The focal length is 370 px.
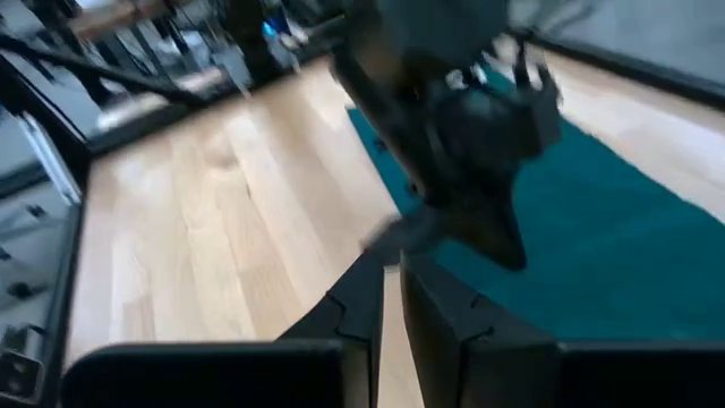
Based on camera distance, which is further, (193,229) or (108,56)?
(108,56)

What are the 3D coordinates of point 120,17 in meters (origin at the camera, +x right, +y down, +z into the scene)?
(-1.007, -0.773, 1.526)

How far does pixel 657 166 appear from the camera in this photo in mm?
357

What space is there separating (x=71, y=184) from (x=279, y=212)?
38.0cm

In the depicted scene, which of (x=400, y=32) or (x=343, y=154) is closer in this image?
(x=400, y=32)

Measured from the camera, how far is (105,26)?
152.4 centimetres

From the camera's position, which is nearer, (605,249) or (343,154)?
(605,249)

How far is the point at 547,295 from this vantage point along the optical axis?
295mm

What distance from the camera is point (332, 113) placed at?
1.861 feet

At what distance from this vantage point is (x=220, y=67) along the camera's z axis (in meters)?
0.759

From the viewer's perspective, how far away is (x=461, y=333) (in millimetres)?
63

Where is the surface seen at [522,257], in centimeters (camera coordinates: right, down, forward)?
(12.7, 4.4, 28.6)

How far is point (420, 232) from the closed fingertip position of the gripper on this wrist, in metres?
0.108

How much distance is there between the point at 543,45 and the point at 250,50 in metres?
0.494

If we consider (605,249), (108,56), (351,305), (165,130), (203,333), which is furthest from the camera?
(108,56)

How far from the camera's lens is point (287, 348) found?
0.036 meters

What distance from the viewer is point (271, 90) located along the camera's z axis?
67.4 cm

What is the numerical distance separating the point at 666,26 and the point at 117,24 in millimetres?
2776

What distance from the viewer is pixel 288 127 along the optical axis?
56.9cm

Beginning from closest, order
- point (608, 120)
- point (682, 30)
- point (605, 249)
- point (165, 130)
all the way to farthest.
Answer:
1. point (605, 249)
2. point (608, 120)
3. point (165, 130)
4. point (682, 30)

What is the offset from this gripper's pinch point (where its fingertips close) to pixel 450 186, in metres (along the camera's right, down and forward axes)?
(0.046, -0.028, 0.123)

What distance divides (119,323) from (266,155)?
271mm

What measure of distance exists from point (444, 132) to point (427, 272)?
163 millimetres

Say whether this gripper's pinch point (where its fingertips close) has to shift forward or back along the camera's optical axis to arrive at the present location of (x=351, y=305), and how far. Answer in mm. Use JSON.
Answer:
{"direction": "back", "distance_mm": 40}

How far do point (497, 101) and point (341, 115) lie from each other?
368mm

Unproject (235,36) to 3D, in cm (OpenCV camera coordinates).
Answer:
(-21.8, -28.7, 63.5)

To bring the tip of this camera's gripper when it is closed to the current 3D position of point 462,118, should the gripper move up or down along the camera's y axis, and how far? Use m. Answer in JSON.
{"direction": "up", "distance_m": 0.070}
